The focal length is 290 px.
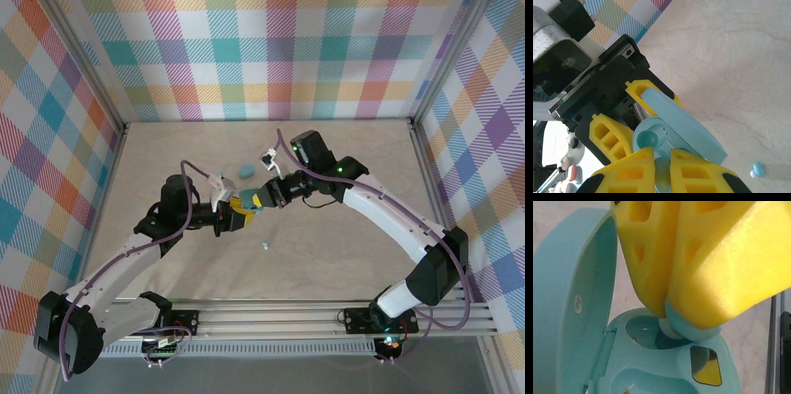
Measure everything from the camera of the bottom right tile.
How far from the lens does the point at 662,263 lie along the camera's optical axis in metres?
0.078

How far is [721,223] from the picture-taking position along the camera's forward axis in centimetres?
6.1

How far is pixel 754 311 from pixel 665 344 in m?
0.493

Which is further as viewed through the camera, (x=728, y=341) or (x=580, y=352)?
(x=728, y=341)

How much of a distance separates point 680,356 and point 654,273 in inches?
0.97

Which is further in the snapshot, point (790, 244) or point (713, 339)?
point (713, 339)

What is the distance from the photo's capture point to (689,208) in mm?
70

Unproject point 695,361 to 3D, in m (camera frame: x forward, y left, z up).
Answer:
(0.081, -0.010, -0.018)

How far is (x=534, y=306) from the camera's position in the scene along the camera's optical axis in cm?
5.1

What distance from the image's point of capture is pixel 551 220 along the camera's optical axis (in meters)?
0.539

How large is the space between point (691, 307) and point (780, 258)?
0.076 ft

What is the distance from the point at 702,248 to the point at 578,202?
0.614 meters

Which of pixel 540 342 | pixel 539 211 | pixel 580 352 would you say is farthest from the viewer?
pixel 539 211

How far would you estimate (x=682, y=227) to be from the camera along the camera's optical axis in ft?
0.230

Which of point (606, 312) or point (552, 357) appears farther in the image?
point (606, 312)

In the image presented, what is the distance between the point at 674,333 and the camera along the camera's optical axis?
0.083m

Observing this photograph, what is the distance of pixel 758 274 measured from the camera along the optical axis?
0.067 meters

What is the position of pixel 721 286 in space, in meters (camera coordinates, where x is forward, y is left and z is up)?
(0.067, -0.014, 0.003)

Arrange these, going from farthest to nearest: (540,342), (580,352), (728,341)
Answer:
(728,341)
(580,352)
(540,342)

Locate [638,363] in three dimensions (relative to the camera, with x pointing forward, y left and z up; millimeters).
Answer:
(78, 6, -18)

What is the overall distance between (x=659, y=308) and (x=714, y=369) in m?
0.023

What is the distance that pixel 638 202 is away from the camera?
89 millimetres
